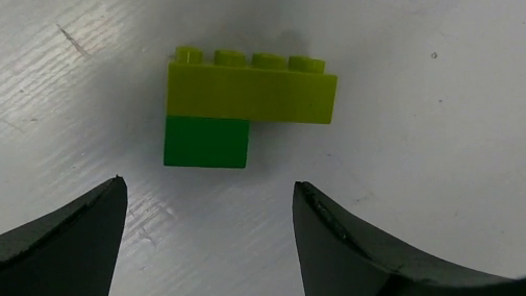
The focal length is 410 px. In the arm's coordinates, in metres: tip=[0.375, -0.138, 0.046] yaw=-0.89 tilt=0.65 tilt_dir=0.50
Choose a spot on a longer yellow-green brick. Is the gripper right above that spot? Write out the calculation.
Longer yellow-green brick: pixel (271, 90)
Spot straight below the gripper: (201, 158)
Error right in the picture: about 0.024 m
Error up in the picture: about 0.035 m
Picture right, in the arm's axes = (cos(yaw), sin(yaw)) = (cos(-0.89), sin(-0.89)) = (0.629, -0.777)
Picture up, in the arm's axes = (-sin(yaw), cos(yaw)) = (0.777, 0.629)
Move = error right * picture right + error up * picture up = 0.024 * (0.629, -0.777) + 0.035 * (0.777, 0.629) = (0.042, 0.003) m
New position = tip + move = (0.375, -0.138) + (0.042, 0.003) = (0.417, -0.135) m
Length of the move = sqrt(0.042^2 + 0.003^2) = 0.042 m
Lined up (within 0.02 m)? 0.042 >= 0.02, so no
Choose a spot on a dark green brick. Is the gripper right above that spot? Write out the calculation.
Dark green brick: pixel (216, 143)
Spot straight below the gripper: (201, 158)
Error right in the picture: about 0.003 m
Error up in the picture: about 0.015 m
Picture right, in the arm's axes = (cos(yaw), sin(yaw)) = (cos(-0.89), sin(-0.89)) = (0.629, -0.777)
Picture up, in the arm's axes = (-sin(yaw), cos(yaw)) = (0.777, 0.629)
Move = error right * picture right + error up * picture up = 0.003 * (0.629, -0.777) + 0.015 * (0.777, 0.629) = (0.014, 0.007) m
New position = tip + move = (0.375, -0.138) + (0.014, 0.007) = (0.389, -0.131) m
Length of the move = sqrt(0.014^2 + 0.007^2) = 0.016 m
Lined up (within 0.02 m)? 0.016 < 0.02, so yes
